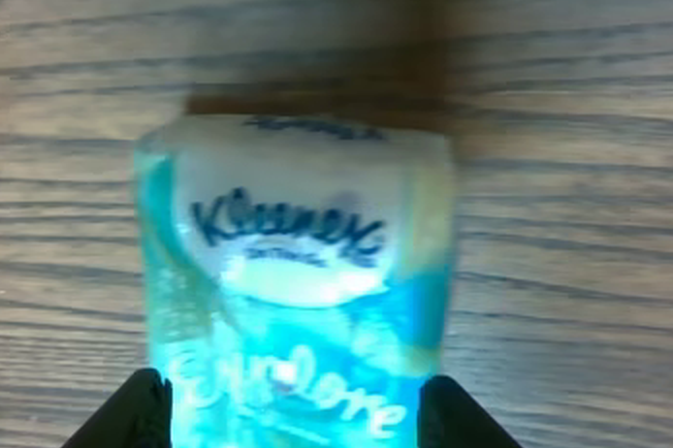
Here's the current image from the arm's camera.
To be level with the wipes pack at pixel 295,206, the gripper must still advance 0.5 inches.
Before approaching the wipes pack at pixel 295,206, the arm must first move 0.1 inches left and 1.1 inches up.
